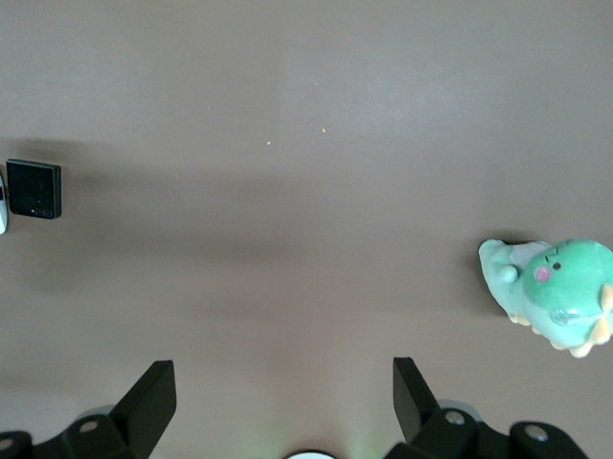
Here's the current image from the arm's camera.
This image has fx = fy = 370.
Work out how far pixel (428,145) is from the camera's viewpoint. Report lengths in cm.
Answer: 52.5 cm
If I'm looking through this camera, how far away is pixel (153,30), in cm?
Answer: 50.3 cm
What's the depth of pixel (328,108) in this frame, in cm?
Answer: 51.9 cm
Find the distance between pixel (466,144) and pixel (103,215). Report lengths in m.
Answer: 0.555 m
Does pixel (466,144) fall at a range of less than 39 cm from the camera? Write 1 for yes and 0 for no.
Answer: 0
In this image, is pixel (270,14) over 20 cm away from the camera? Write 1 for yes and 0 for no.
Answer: 1
